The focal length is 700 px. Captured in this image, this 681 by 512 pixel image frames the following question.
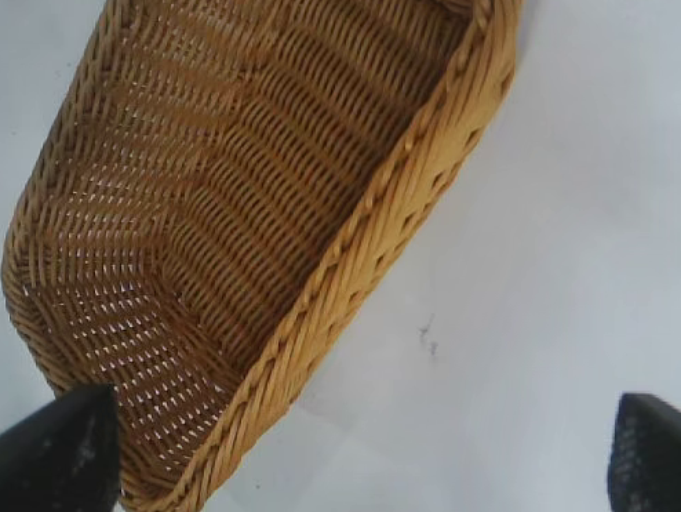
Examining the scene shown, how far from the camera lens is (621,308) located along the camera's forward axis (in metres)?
0.271

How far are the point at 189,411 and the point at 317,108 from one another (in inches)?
6.43

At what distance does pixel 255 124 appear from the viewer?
373 mm

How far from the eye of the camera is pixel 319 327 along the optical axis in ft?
0.898

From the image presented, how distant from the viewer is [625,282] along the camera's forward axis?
0.270 metres

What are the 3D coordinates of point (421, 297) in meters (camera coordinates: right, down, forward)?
(0.037, 0.019, 0.321)

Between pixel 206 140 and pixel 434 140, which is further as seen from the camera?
pixel 206 140

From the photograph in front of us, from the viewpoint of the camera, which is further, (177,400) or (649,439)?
(177,400)

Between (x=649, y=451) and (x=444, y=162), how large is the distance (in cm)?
17.2

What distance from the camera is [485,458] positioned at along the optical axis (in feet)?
0.992

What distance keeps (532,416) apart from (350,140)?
151 mm

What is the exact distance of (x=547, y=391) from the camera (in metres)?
0.287

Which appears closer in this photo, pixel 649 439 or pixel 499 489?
pixel 649 439

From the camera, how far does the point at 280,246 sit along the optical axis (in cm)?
36.5

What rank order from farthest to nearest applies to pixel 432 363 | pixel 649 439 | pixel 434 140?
pixel 432 363
pixel 434 140
pixel 649 439

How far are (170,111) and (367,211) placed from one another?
6.13 inches

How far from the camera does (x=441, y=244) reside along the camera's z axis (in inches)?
12.43

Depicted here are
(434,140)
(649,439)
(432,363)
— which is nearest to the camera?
(649,439)

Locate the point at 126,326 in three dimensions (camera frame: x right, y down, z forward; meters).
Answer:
(-0.113, 0.037, 0.380)

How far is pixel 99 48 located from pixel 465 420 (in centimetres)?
23.4

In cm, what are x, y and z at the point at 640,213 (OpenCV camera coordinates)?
(11.4, -1.6, 26.7)

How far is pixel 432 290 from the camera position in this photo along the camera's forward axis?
1.044ft

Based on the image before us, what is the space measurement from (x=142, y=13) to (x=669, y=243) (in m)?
0.249
